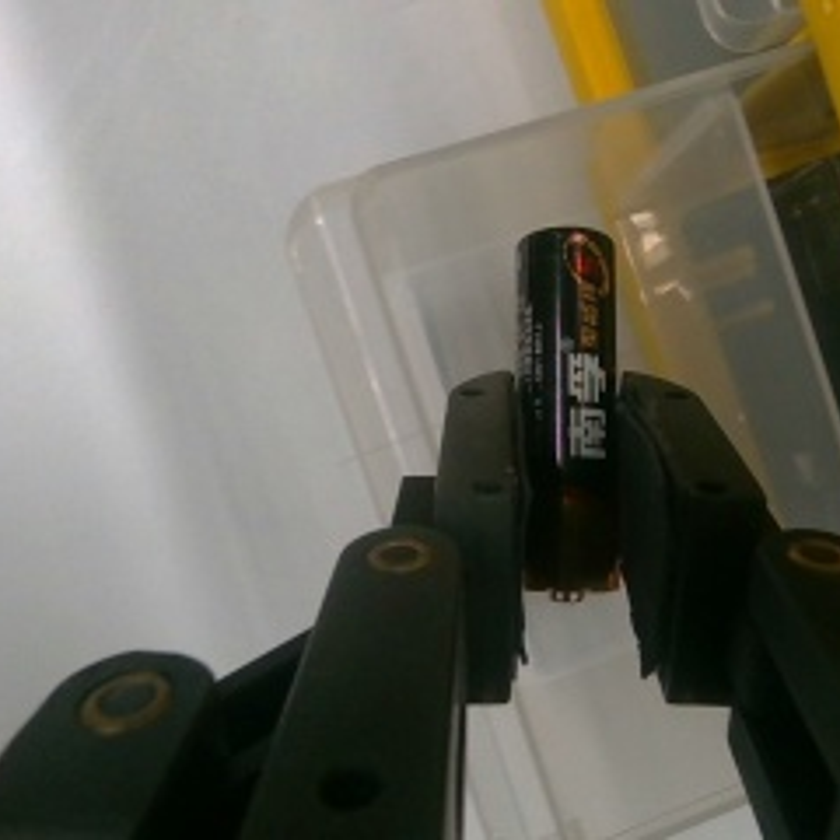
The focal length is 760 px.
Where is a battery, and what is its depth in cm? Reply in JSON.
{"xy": [568, 407], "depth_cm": 10.1}
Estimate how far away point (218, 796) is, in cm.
6.1
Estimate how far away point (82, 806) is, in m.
0.049
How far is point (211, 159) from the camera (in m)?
0.214
